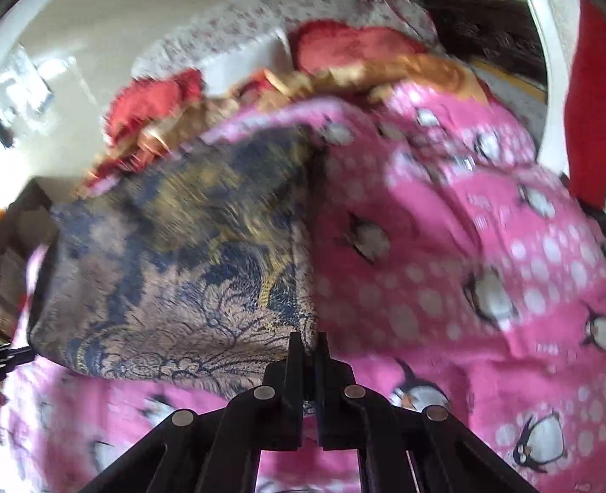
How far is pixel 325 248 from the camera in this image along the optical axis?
0.212 m

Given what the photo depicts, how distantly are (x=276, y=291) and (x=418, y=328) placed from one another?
0.313 feet

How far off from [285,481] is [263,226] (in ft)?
0.552

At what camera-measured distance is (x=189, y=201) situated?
22.0cm

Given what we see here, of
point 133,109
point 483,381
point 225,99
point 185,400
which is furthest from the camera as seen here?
point 133,109

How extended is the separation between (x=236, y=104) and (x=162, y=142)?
0.134 meters

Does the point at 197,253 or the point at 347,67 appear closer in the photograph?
the point at 197,253

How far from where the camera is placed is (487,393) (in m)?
0.123

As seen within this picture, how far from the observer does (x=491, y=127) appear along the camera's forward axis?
29.5cm

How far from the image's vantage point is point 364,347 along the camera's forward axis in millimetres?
161

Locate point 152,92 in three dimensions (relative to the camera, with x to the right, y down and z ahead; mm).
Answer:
(-463, -497, 621)

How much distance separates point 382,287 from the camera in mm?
180

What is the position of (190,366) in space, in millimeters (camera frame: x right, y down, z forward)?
(-68, 71, 136)

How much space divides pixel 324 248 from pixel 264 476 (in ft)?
0.568

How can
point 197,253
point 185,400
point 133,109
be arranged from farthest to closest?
point 133,109 → point 197,253 → point 185,400

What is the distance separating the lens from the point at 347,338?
0.554 feet

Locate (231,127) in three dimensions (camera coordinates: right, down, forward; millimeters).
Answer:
(-99, -169, 333)

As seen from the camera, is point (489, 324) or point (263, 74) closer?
point (489, 324)

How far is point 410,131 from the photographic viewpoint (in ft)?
1.098

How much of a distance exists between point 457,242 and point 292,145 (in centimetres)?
15.8

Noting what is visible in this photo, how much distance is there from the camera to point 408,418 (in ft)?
0.203

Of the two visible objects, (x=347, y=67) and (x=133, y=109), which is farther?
(x=133, y=109)

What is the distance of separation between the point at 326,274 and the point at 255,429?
5.76 inches
